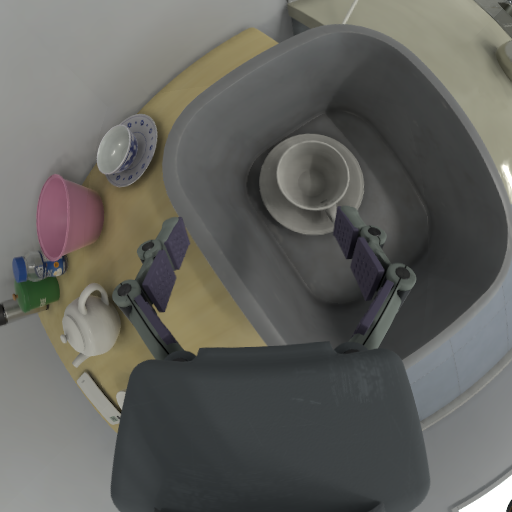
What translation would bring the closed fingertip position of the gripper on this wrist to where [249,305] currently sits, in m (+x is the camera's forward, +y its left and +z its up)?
(0.057, 0.009, -0.064)

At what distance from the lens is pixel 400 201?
0.279m

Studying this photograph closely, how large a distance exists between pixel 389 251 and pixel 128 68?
0.557 meters

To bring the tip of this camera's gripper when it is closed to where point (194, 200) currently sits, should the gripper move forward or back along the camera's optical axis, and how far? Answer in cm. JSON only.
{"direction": "forward", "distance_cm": 6.5}

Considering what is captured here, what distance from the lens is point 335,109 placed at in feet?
0.910

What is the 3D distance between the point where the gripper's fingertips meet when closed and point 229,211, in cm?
12.8

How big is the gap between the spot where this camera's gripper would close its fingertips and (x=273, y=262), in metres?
0.145

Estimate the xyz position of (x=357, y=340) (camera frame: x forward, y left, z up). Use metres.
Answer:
(0.070, -0.037, -0.031)

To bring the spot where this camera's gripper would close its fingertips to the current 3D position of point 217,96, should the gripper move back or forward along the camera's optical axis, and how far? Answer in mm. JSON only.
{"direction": "forward", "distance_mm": 38}

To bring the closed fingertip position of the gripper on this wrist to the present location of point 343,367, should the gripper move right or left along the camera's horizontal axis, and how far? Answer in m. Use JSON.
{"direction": "right", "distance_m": 0.018}

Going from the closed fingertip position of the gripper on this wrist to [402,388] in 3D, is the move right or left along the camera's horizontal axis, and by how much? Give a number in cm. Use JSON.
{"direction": "right", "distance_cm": 3.2}

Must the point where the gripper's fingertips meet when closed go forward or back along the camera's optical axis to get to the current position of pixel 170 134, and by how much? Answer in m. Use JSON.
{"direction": "forward", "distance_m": 0.052}

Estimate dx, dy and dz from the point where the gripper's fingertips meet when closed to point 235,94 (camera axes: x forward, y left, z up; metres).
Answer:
(0.046, 0.024, 0.149)

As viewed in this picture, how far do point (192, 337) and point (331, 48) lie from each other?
504mm

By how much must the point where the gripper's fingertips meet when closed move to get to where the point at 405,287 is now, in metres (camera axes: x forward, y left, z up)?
(-0.061, -0.061, -0.032)

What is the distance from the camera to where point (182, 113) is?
0.185 metres

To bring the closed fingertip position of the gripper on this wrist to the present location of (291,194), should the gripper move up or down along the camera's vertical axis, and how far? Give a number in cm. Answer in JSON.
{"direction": "up", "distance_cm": 6.4}

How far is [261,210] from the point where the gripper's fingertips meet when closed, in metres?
0.196

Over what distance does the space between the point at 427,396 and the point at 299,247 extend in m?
1.821

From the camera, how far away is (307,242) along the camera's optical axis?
0.320 metres
